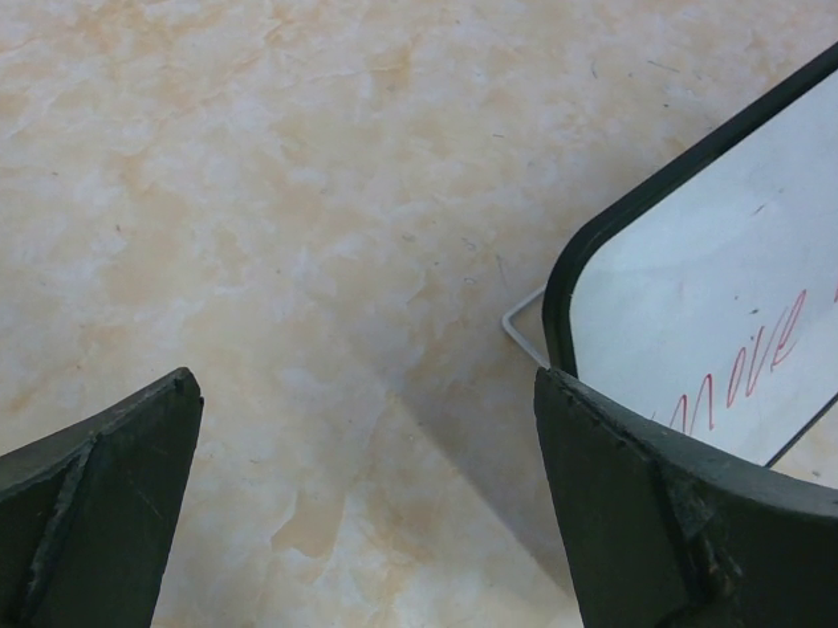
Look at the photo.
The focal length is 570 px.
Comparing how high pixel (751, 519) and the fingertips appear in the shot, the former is lower.
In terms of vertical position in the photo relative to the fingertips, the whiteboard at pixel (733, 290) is further up.
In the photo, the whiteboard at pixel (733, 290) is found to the right of the gripper.
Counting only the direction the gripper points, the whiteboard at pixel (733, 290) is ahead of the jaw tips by 0.04 m.
